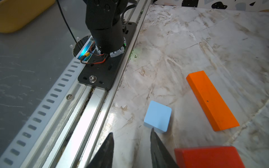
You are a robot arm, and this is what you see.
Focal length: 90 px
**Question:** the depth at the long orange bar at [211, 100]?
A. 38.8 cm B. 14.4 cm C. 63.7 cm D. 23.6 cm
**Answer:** B

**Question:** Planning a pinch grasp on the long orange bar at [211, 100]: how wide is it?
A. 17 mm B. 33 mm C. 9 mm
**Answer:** B

